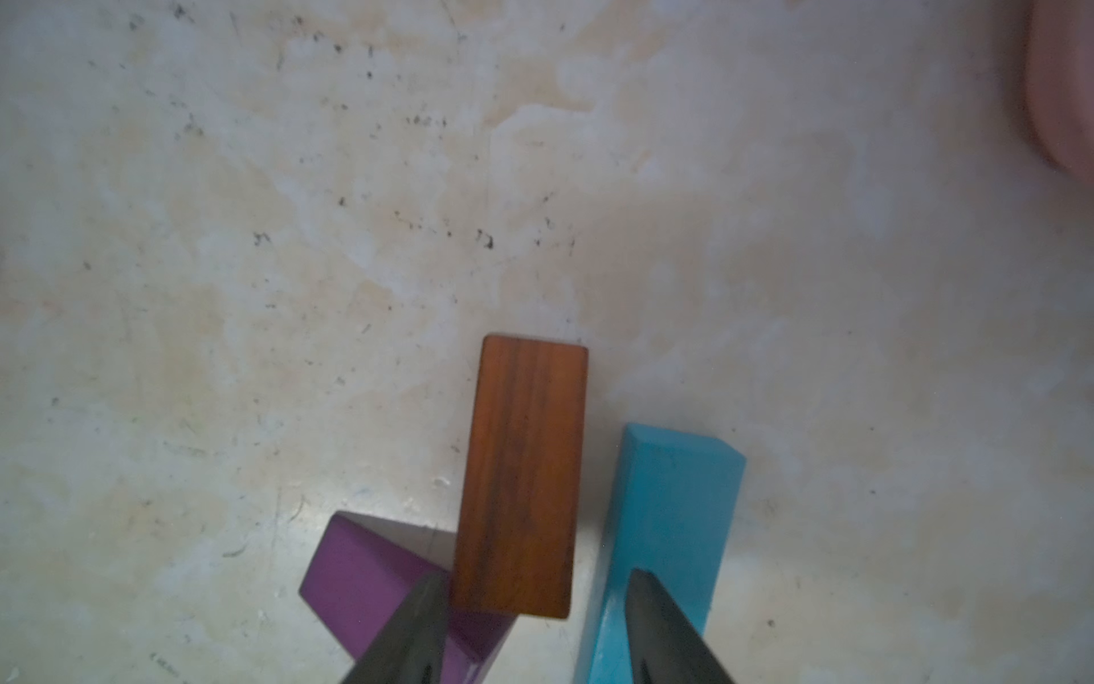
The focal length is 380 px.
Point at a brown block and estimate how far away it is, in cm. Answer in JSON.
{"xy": [518, 511], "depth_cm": 9.3}
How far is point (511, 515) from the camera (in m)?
0.093
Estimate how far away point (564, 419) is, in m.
0.096
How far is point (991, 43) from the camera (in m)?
0.098
